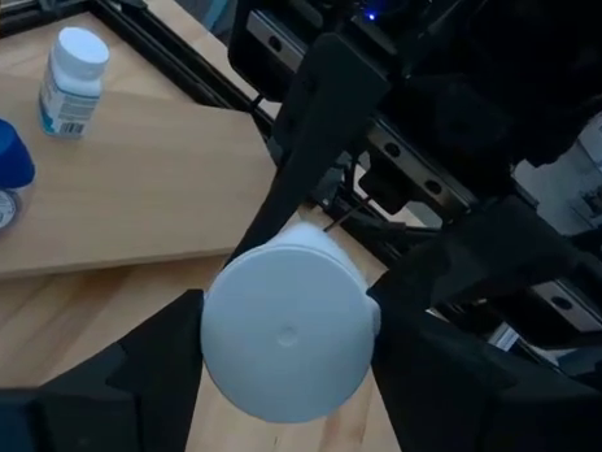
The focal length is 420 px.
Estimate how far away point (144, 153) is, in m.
0.418
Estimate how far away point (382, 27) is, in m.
0.144
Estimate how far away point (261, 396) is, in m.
0.092
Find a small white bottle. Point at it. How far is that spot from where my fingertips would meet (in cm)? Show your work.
Where the fingertips would meet: at (287, 311), depth: about 11.0 cm
Small white bottle: at (79, 53), depth: about 31.8 cm
Forward = object depth - fingertip depth = 31.8 - 11.0 = 20.8 cm
Right of the fingertips: about -13.8 cm
Down from the fingertips: about -15.9 cm
Straight-line distance = sqrt(forward^2 + right^2 + down^2) = sqrt(20.8^2 + (-13.8)^2 + (-15.9)^2) = 29.6 cm
